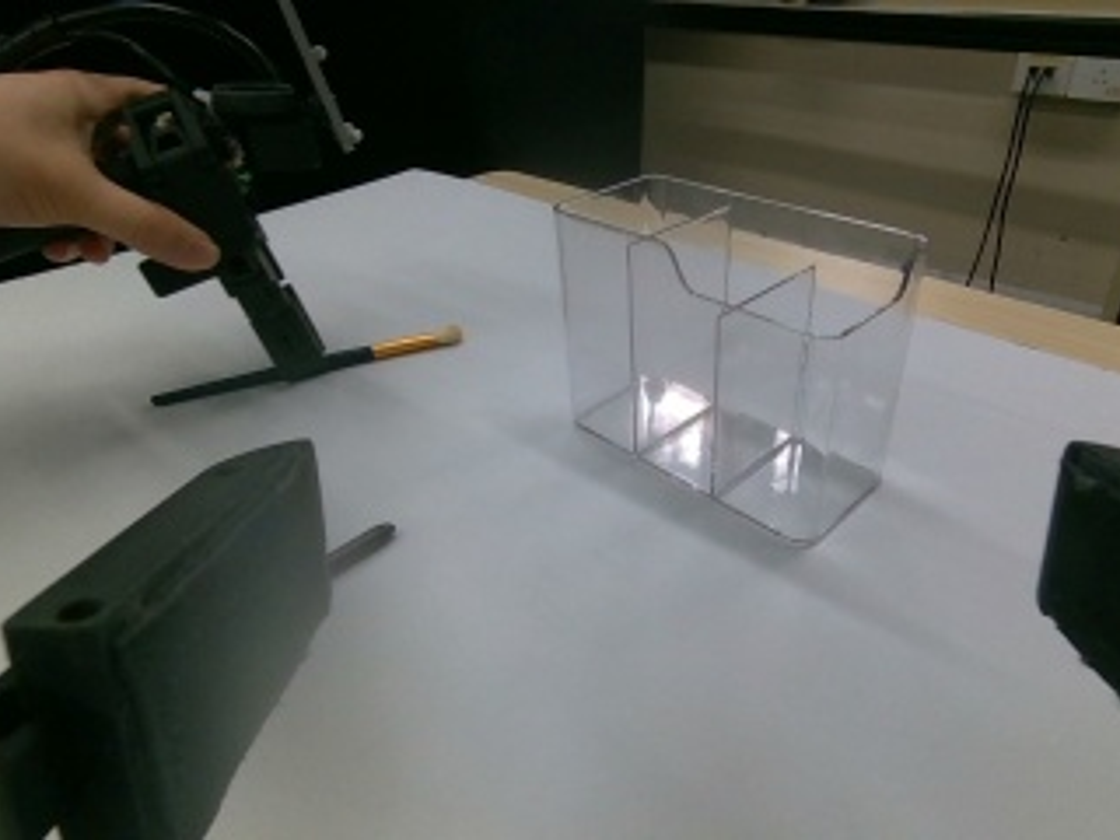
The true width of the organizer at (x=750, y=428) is 13.3 cm.
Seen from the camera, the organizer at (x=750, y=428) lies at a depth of 26.5 cm.
